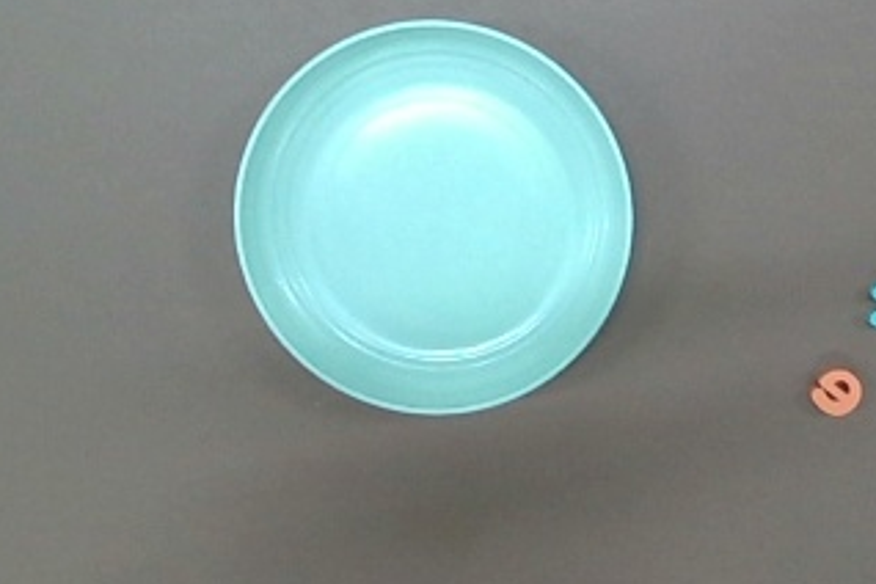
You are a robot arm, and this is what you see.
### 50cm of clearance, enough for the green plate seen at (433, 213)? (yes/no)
yes

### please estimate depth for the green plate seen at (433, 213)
approximately 54.8cm

